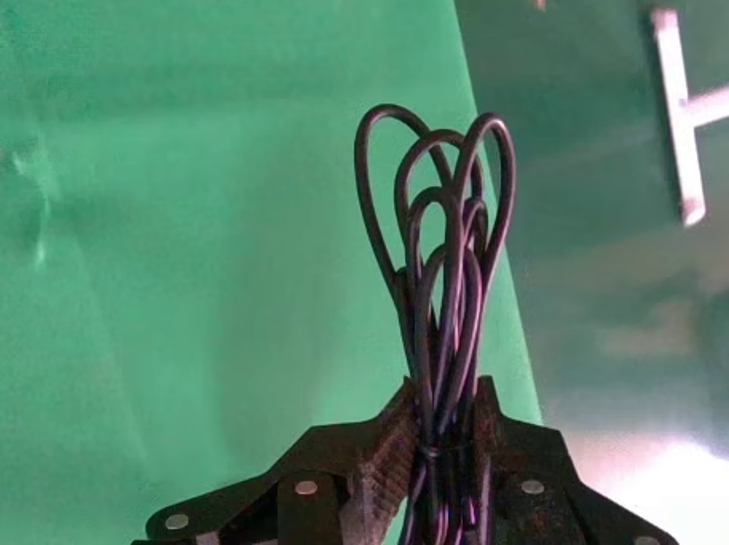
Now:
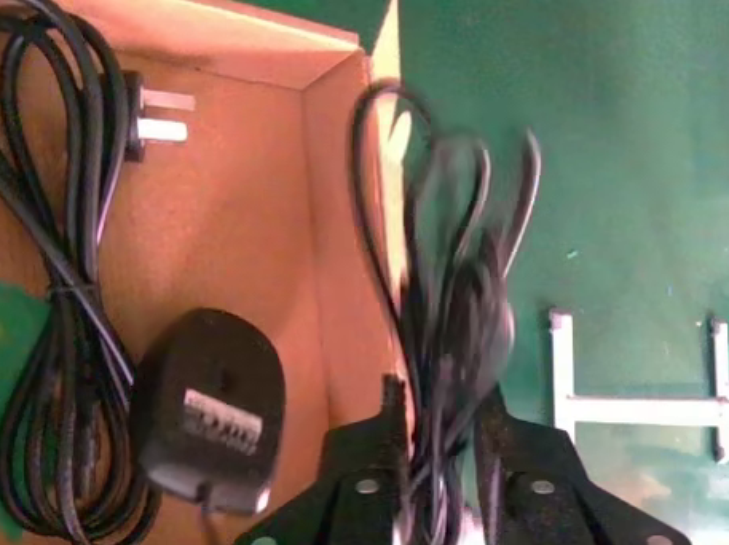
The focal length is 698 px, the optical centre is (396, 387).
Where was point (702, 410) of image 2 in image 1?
out of view
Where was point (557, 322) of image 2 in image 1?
[661, 23]
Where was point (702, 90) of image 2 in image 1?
out of view
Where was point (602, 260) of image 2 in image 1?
out of view
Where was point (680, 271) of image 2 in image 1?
out of view
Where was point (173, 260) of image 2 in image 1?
out of view
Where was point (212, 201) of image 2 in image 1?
out of view
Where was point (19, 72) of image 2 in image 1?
out of view
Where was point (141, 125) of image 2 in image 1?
out of view
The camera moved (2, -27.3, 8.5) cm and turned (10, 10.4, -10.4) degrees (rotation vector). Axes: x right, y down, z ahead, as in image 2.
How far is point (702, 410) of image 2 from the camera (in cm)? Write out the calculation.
Same point in image 1: out of view, so can't triangulate
Depth ≈ 141.8 cm
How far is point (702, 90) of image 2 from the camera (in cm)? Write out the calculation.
Same point in image 1: out of view, so can't triangulate
Depth ≈ 204.1 cm
